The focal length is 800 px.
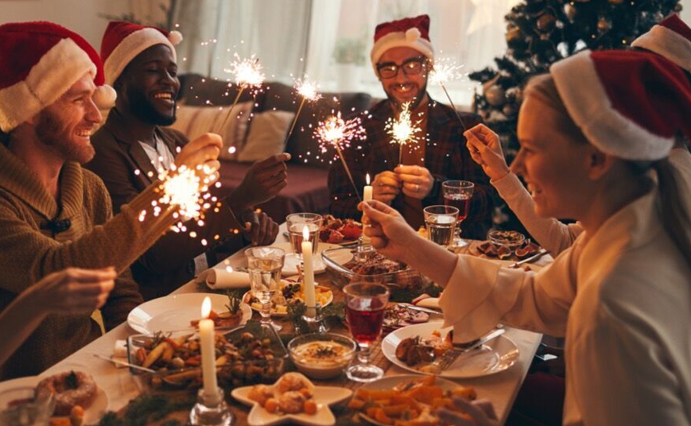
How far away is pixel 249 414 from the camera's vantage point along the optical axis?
1.51m

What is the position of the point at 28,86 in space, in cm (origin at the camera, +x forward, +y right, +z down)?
(216, -88, -35)

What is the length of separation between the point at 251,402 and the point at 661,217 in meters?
0.86

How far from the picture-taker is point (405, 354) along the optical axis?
1.80 metres

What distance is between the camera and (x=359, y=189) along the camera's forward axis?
341cm

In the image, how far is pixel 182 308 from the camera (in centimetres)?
207

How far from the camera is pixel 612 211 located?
1.57 metres

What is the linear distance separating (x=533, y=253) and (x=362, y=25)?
3874 millimetres

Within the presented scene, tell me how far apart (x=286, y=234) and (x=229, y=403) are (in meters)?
1.24

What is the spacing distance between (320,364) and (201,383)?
251 mm

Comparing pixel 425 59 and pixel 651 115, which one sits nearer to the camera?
pixel 651 115

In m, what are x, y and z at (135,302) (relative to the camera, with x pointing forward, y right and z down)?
(2.51, -0.67, 0.29)

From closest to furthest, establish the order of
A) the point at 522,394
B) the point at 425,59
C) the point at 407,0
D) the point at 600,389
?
the point at 600,389
the point at 522,394
the point at 425,59
the point at 407,0

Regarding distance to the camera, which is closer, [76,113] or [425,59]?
[76,113]

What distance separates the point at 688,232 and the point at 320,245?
1.38m

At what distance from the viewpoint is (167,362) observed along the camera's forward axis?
169cm

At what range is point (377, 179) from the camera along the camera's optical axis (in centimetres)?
282

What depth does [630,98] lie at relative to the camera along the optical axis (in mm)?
1455

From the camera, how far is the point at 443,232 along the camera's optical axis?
8.13 feet

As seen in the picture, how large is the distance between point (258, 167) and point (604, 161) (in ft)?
4.00

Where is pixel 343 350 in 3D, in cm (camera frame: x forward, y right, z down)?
(173, -1, 30)

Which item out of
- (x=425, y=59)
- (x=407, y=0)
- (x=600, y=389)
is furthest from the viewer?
(x=407, y=0)

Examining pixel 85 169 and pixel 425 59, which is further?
pixel 425 59
